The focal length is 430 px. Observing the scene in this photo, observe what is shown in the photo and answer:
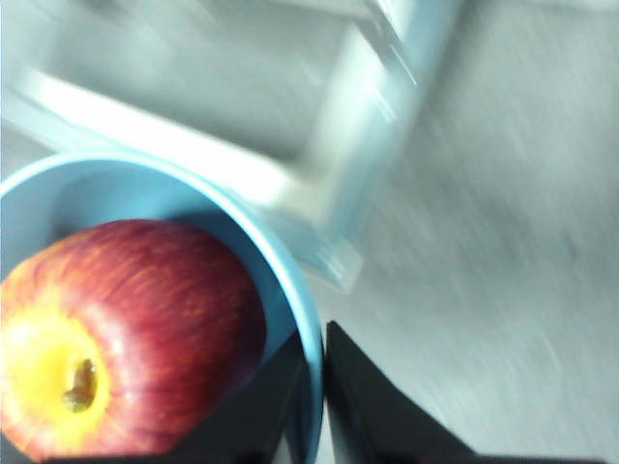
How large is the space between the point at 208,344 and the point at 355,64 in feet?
0.63

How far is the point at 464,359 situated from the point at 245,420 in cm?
16.3

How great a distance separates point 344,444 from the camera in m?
0.09

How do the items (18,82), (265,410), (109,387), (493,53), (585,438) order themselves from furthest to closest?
(18,82), (493,53), (585,438), (109,387), (265,410)

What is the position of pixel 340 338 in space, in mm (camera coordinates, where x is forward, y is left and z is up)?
(108, -6, -27)

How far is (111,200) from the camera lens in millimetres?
132

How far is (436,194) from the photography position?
224 millimetres

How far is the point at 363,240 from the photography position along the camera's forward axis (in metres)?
0.24

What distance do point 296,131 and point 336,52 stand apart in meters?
0.05

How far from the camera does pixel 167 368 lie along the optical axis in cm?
10.3

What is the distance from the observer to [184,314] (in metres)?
0.11

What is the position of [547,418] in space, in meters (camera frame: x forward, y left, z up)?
(0.196, -0.103, -0.084)

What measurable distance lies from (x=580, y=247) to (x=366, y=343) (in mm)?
111

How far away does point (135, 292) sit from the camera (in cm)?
10.4

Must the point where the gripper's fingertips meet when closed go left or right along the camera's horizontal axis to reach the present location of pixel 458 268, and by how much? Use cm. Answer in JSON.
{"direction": "right", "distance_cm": 6.9}

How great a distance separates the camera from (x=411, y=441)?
0.224ft

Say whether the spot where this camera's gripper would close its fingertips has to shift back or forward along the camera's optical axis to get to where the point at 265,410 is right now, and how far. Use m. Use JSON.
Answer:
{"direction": "back", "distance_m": 0.046}

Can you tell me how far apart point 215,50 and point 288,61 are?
5.5 cm

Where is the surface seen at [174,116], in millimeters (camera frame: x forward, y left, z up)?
(293, 96, 77)

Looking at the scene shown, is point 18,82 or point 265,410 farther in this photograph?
point 18,82

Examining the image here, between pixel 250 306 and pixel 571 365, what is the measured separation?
15.4cm

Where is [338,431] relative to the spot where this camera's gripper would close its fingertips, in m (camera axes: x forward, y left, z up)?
(-0.027, -0.004, -0.015)

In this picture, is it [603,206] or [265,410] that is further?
[603,206]

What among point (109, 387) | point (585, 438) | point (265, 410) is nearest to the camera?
point (265, 410)

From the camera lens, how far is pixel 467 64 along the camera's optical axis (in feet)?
0.73

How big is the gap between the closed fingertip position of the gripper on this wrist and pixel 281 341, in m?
0.02

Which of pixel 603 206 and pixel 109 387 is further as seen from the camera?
pixel 603 206
